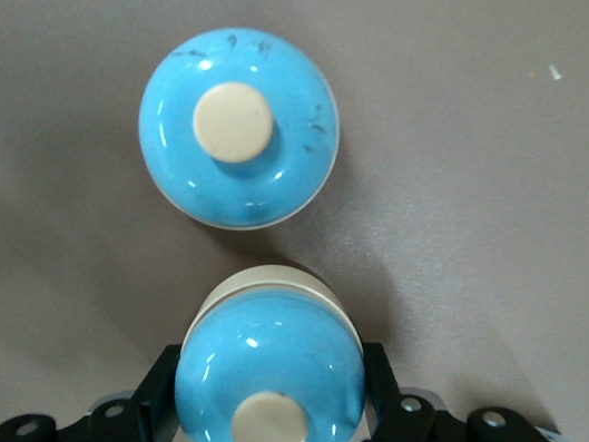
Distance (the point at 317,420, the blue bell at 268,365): 0.8 inches
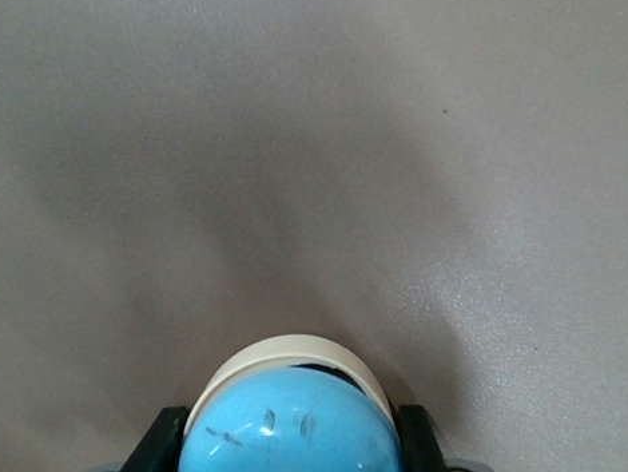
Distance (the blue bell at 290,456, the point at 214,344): 1.9 inches
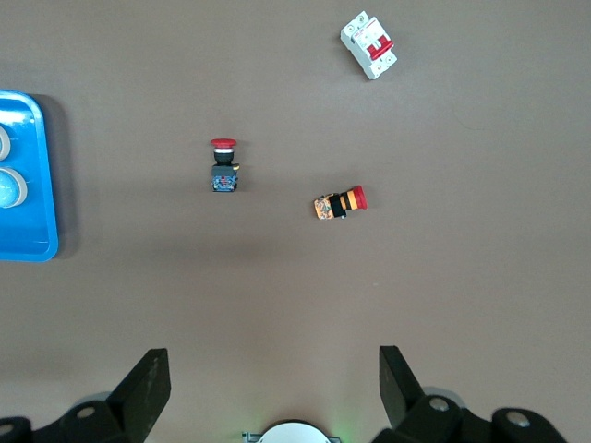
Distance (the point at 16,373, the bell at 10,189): 14.3 inches
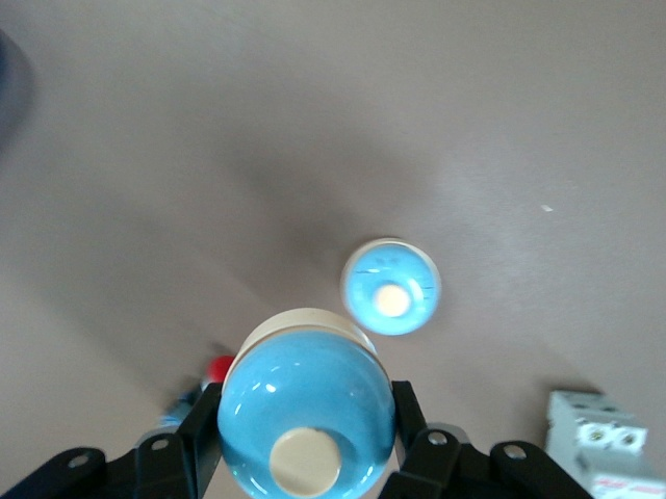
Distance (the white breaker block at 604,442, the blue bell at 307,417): 8.5 inches
